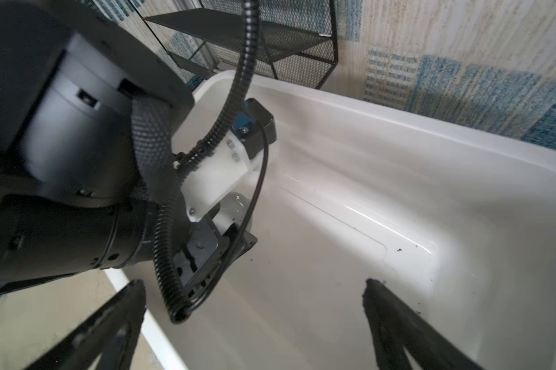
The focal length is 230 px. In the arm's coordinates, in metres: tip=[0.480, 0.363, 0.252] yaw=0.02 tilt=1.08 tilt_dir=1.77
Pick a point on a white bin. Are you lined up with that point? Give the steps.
White bin: at (434, 207)
Where the gripper would land, going straight down: (309, 316)
Offset right in the picture ≈ 0.138 m
Offset up in the picture ≈ 0.078 m
Picture right, in the arm's axes = (cos(yaw), sin(yaw)) = (cos(0.02), sin(0.02)) = (1.000, 0.020)
Picture up, in the arm's axes = (-sin(yaw), cos(yaw)) = (-0.020, 1.000)
Move = offset right × picture right + offset up × picture up = 0.138 × (1.000, 0.020) + 0.078 × (-0.020, 1.000) = (0.136, 0.081) m
New position = tip + move = (0.480, 0.363) + (0.136, 0.081) = (0.616, 0.444) m
Distance to move = √(0.136² + 0.081²) = 0.158 m
Lined up (within 0.02 m)? 0.158 ≥ 0.02, so no
